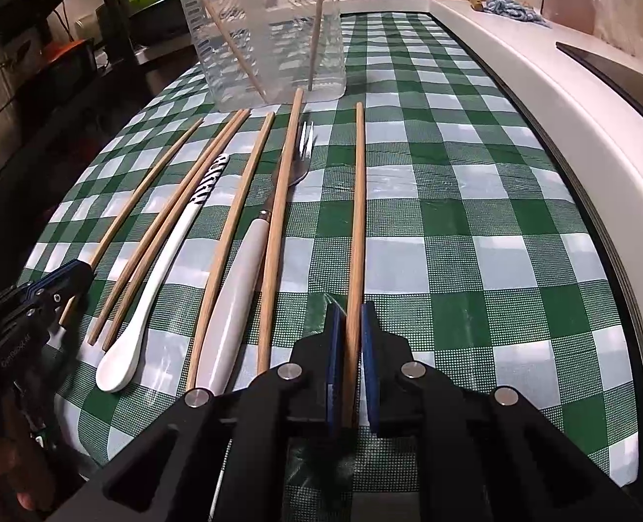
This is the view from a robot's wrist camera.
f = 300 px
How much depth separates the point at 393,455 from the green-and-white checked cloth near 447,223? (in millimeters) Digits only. 57
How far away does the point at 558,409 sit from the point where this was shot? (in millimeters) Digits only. 86
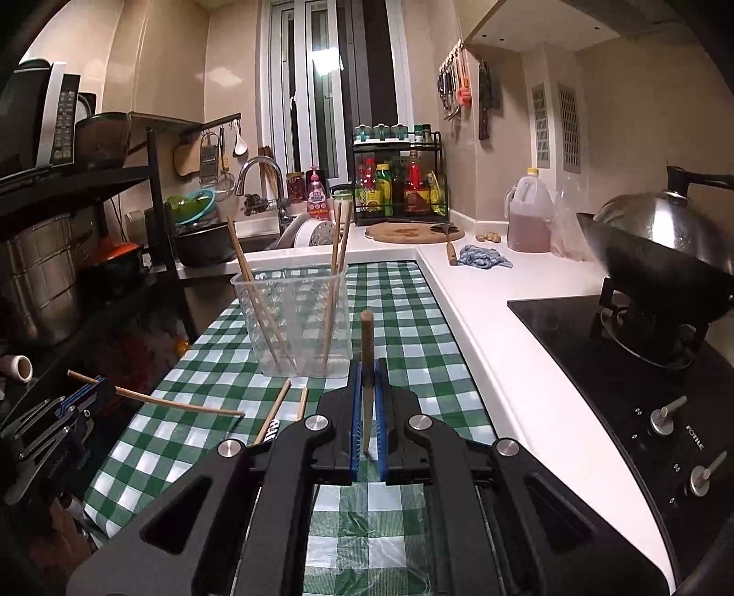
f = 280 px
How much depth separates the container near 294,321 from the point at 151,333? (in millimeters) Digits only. 440
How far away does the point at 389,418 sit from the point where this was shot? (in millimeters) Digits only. 84
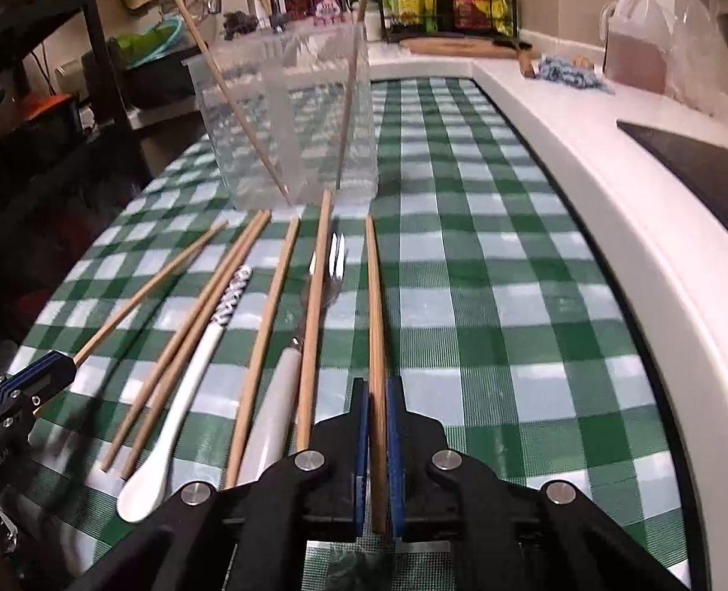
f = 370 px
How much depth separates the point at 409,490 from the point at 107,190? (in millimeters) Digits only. 726
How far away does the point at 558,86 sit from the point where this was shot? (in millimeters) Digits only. 423
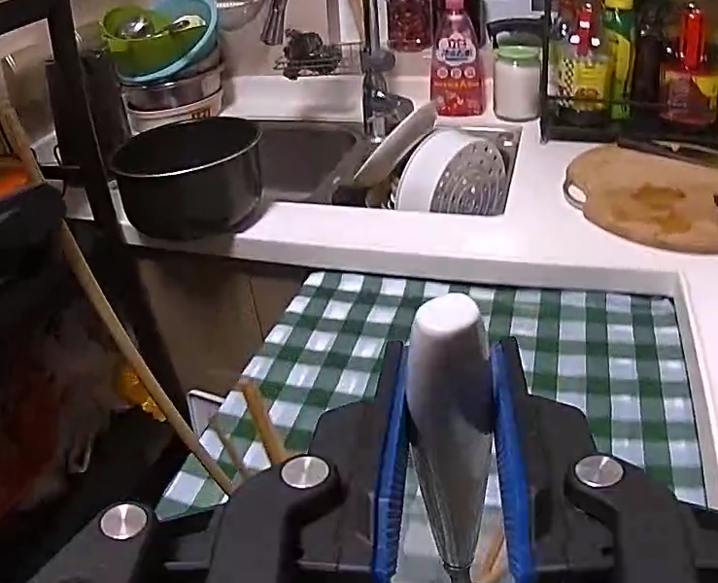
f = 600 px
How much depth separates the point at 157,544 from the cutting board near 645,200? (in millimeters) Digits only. 684
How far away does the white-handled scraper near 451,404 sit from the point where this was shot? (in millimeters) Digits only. 104
